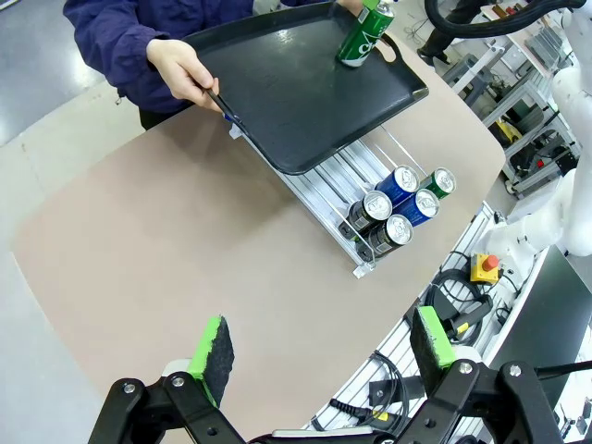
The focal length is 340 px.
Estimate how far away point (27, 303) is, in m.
1.09
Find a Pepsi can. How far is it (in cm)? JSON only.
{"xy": [401, 182], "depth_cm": 54.1}
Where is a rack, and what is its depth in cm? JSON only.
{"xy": [339, 180], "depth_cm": 67.1}
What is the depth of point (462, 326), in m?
0.76
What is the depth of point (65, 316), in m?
0.45
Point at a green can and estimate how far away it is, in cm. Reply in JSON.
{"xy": [440, 182], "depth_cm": 56.9}
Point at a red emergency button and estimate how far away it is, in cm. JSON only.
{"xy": [492, 261], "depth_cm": 79.7}
